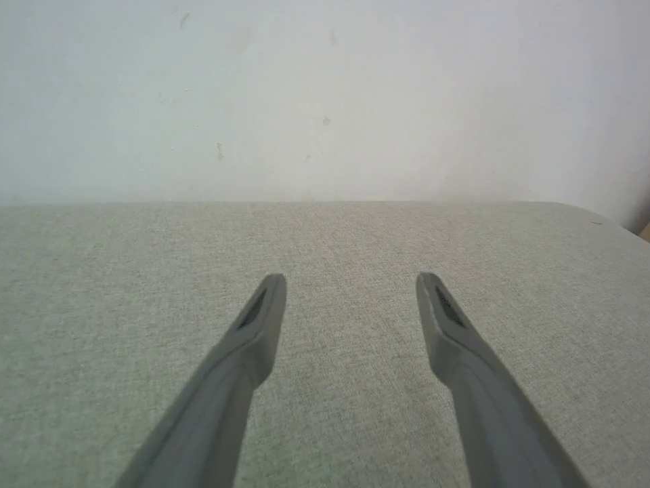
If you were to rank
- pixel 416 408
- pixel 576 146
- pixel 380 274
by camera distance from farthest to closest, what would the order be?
pixel 576 146 > pixel 380 274 > pixel 416 408

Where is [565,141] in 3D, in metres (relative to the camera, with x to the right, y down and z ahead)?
(0.451, -0.194, 0.572)

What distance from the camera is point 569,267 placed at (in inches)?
10.56

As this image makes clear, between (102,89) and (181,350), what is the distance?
30.6 centimetres

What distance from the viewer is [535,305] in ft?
0.727

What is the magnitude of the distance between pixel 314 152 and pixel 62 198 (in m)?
0.289

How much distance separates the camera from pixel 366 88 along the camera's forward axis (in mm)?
410

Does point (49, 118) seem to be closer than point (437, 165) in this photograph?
Yes

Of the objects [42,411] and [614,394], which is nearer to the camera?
[42,411]

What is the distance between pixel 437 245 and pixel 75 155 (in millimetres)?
382

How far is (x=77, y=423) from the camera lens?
0.137 metres

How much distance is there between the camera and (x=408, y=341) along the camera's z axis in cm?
18.4

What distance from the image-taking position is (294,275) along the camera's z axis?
22.3 cm

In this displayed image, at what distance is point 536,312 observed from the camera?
215 mm

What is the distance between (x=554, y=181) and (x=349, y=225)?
0.576m

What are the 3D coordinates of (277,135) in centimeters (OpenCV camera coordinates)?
(-5.8, -13.4, 41.6)

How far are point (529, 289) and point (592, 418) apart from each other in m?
0.100

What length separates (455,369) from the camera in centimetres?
7.2

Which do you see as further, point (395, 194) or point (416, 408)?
point (395, 194)

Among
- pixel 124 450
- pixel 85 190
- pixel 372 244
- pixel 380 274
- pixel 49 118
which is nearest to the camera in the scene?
pixel 124 450

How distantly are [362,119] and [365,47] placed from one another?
85 millimetres

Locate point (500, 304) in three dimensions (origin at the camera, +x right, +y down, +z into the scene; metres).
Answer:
(0.119, 0.042, 0.217)

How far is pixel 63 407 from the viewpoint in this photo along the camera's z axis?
0.142 m
